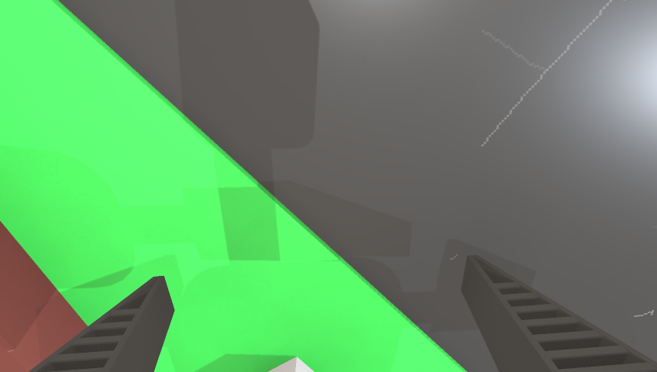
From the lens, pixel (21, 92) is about 11.1cm away.
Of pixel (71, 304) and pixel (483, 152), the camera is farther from pixel (71, 304).
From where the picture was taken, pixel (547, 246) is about 14.1cm away.
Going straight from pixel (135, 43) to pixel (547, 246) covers 15.6cm.
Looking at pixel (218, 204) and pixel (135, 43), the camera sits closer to pixel (135, 43).
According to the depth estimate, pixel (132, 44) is 10.8cm from the camera.
